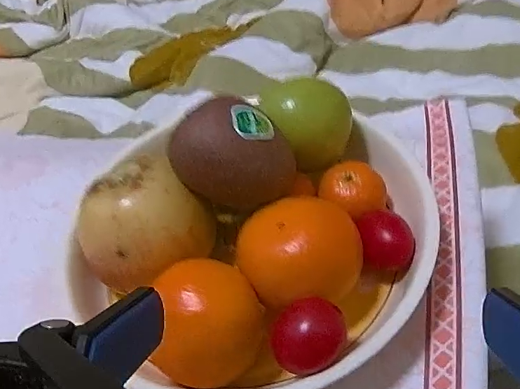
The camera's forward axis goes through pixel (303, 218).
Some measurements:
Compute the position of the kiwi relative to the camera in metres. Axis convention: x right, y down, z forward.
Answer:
-0.042, -0.007, 0.242
